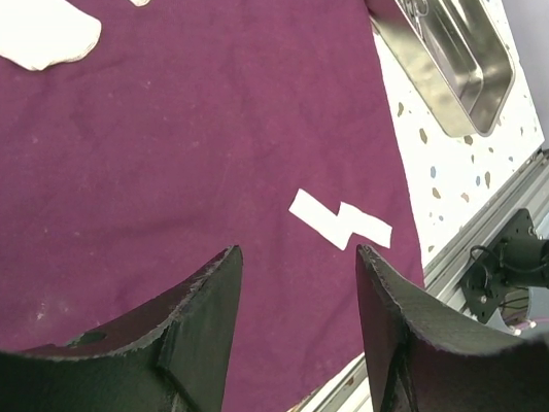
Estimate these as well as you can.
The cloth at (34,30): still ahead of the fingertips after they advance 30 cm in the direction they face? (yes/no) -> no
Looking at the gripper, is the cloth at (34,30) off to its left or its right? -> left
